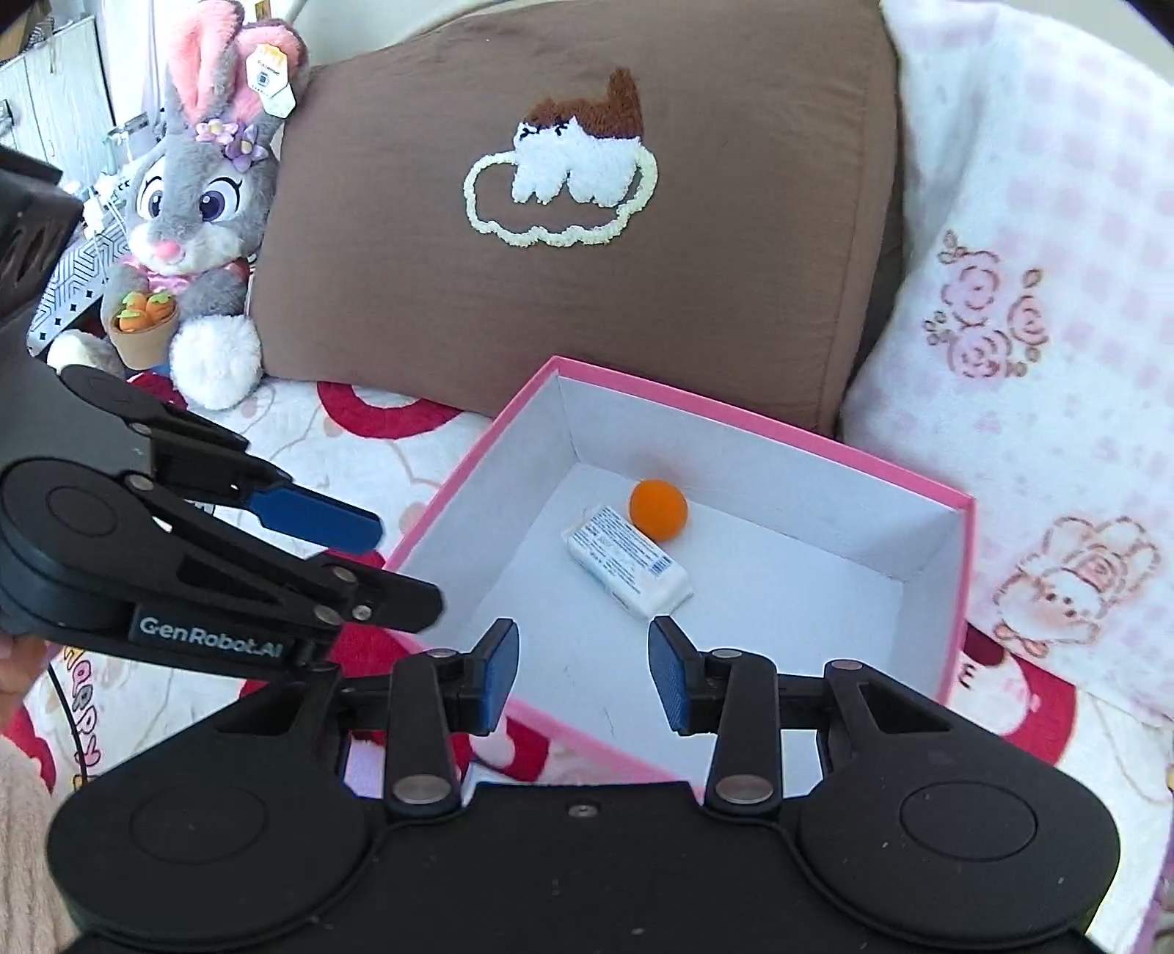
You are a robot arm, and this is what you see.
After trading the spots of the grey rabbit toy and the orange egg at column 658, row 508, which way would the orange egg at column 658, row 508 have moved in the picture, right or left?
Answer: left
Which side of the image has the pink box at column 817, row 551 in it, left or right?
Answer: right
Which side of the orange egg at column 658, row 508, left or right in the camera view, faces away from the grey rabbit toy?
Answer: right
